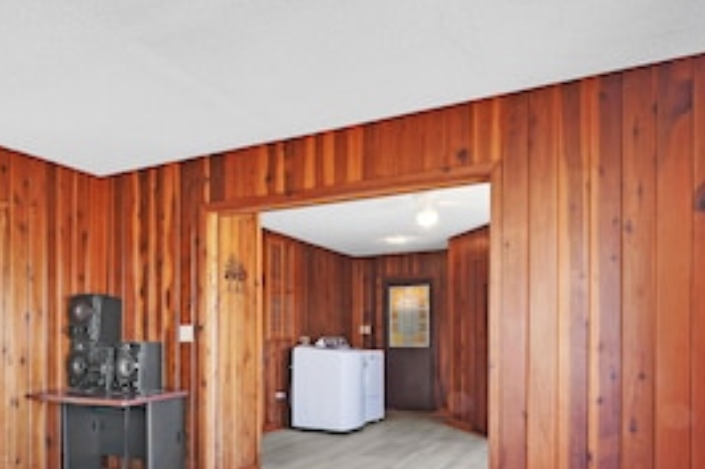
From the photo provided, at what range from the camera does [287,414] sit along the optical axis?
710cm

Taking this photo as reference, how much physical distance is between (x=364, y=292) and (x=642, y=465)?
6305 millimetres

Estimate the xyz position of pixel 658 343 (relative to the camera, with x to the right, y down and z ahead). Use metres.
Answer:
(1.31, 0.53, 2.98)

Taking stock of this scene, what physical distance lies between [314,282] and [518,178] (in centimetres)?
515

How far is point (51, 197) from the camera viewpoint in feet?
12.8

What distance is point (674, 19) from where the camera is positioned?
2737 mm

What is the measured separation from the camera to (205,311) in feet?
13.2

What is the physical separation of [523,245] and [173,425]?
7.98 feet

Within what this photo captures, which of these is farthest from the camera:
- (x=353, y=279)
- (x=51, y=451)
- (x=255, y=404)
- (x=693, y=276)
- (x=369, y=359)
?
(x=353, y=279)

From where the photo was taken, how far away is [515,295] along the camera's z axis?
322 cm

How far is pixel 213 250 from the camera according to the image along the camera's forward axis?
4.07 m

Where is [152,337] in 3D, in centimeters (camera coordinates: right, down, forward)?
(-153, 78, 411)

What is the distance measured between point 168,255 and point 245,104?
1.46 meters

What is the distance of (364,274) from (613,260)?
20.3ft

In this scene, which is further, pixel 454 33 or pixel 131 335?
pixel 131 335

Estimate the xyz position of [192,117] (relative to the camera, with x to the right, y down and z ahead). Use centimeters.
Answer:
(-95, -64, 333)

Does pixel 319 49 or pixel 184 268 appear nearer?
pixel 319 49

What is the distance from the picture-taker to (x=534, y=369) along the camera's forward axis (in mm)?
3124

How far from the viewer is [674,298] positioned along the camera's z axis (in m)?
2.99

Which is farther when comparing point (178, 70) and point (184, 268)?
point (184, 268)

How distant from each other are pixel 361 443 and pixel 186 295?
2.88m

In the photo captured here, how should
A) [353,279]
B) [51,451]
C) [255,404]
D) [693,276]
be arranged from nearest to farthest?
[693,276]
[51,451]
[255,404]
[353,279]

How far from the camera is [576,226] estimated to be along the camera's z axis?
3179 millimetres
